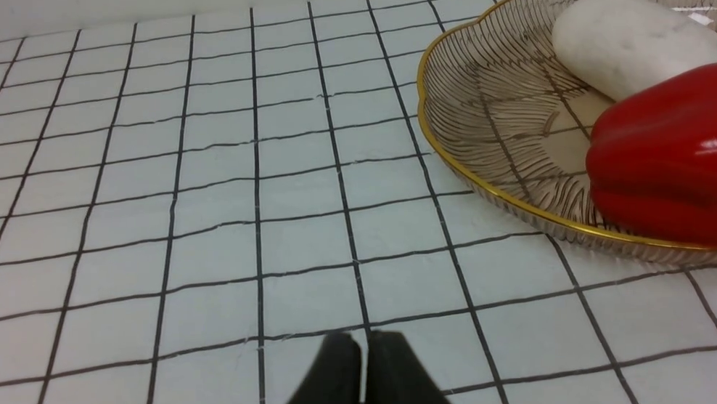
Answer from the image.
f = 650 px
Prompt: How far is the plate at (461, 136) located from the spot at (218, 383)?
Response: 183 mm

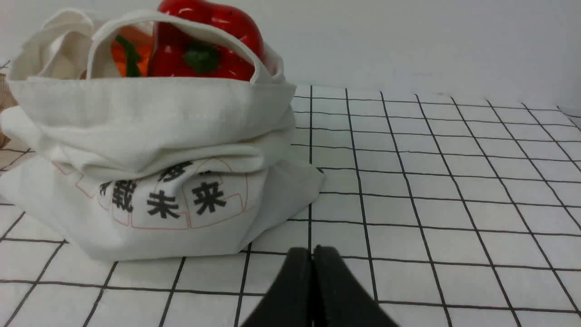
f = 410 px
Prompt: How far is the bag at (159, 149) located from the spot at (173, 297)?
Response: 116 mm

